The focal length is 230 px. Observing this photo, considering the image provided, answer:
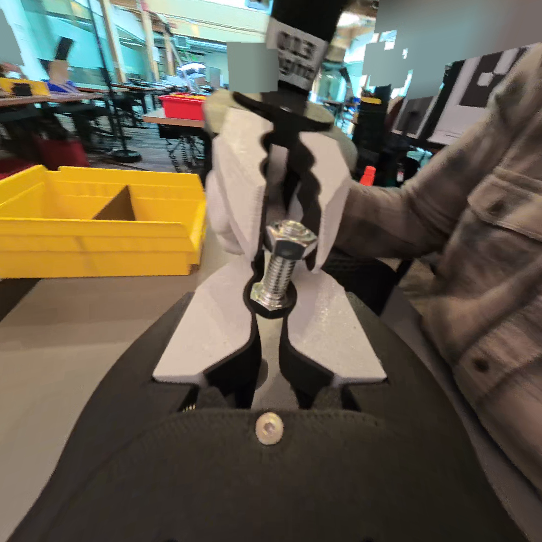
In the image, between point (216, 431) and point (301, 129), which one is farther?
point (301, 129)

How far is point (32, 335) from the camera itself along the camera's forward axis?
0.873 feet

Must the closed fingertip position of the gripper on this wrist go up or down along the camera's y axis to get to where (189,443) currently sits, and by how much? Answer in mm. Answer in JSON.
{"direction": "down", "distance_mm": 46}

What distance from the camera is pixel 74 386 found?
22.9 centimetres

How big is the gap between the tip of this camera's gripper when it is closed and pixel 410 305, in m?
0.328

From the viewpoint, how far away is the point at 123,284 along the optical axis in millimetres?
345

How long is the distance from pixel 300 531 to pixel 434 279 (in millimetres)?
351

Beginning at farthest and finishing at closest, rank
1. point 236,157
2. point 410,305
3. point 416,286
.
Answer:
point 416,286 > point 410,305 > point 236,157

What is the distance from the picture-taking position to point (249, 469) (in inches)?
1.71

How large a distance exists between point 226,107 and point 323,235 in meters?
0.098

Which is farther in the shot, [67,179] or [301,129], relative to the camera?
[67,179]

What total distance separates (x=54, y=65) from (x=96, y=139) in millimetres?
1197

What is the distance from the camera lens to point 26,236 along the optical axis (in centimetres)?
28.6

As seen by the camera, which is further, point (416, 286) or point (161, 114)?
point (161, 114)

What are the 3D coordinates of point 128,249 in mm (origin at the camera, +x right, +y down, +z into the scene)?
(-201, -31, 321)

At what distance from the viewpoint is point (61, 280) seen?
1.111ft

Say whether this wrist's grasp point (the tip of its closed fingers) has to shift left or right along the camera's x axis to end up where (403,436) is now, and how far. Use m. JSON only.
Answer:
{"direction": "right", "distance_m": 0.028}

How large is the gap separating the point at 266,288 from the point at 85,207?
542mm

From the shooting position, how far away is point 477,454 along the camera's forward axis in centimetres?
21.7

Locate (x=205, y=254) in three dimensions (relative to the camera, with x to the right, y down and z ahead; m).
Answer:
(-0.123, -0.032, 0.427)

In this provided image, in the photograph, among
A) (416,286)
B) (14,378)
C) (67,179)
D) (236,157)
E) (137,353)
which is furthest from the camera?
(416,286)

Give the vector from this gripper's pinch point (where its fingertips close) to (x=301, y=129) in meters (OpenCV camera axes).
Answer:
(0.019, -0.080, 0.002)

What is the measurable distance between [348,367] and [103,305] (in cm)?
35.1

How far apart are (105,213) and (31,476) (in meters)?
0.328

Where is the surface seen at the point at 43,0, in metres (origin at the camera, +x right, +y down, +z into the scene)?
(-4.503, -5.360, 4.509)

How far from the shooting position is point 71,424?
0.204 meters

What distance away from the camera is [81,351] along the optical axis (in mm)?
257
